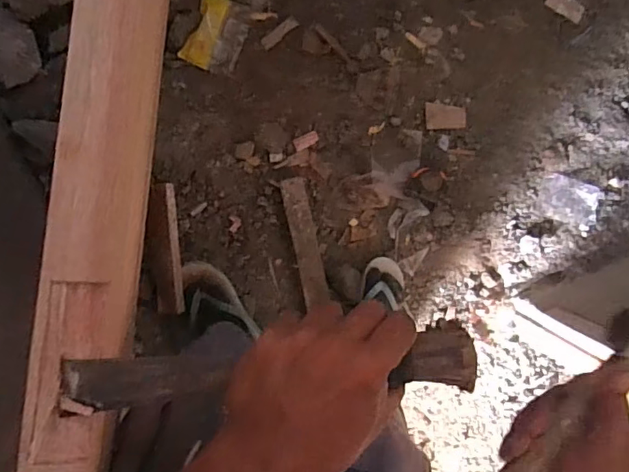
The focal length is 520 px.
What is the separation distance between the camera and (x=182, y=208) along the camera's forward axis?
43.08 inches

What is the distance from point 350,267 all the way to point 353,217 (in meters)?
0.112

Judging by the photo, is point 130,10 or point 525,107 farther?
point 525,107

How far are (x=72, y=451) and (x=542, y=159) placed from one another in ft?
3.541

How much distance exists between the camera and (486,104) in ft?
3.631

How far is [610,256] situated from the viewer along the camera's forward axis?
3.476 ft

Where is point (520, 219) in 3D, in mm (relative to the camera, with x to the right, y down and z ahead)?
(471, -38, 1121)

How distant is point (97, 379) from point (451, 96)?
0.987 m

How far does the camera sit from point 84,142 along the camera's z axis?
31.4 centimetres

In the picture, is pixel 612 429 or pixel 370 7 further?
pixel 370 7

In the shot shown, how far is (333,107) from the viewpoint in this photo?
3.628 feet

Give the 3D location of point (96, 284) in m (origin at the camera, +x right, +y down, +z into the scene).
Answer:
(-0.123, 0.027, 0.321)

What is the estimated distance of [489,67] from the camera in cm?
110.1

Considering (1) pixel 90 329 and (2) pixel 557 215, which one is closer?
(1) pixel 90 329

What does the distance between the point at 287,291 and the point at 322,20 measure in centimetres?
58.4

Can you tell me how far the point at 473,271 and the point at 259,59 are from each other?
0.656 metres

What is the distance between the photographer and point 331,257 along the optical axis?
1.109 meters

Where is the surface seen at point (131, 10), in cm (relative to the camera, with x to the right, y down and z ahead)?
(-10.7, -13.5, 31.9)

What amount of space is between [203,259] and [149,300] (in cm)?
12.8

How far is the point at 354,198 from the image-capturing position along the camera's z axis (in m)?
1.139

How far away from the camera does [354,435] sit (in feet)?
0.967
